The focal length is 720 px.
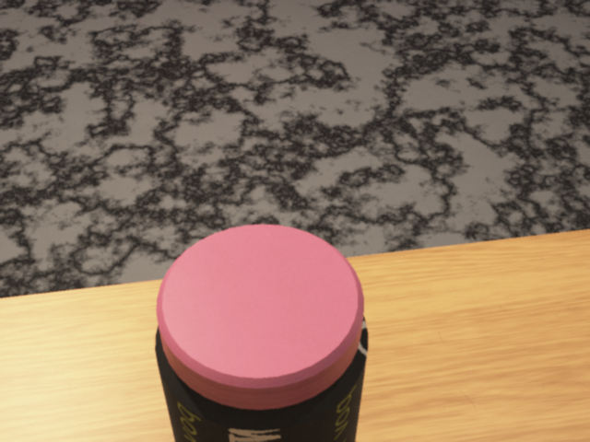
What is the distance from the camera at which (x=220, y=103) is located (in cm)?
148.7

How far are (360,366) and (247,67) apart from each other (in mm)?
1419

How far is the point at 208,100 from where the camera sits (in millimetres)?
1494

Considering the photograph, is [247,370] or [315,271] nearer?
[247,370]

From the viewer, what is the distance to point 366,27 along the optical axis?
1.705 meters

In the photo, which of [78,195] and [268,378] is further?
[78,195]

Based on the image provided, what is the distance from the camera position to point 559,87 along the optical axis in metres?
1.538

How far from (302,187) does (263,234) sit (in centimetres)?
108.1

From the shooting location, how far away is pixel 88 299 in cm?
35.0

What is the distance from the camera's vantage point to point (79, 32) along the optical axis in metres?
1.677

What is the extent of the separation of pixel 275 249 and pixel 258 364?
43 mm

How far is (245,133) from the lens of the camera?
1417mm

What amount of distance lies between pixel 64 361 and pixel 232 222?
92.2cm

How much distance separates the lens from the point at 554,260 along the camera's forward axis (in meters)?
0.371

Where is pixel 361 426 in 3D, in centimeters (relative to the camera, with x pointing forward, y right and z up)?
(30.4, 2.8, -8.7)

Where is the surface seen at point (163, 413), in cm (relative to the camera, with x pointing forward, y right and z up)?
(30.7, -5.6, -8.2)

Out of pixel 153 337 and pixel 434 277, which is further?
pixel 434 277

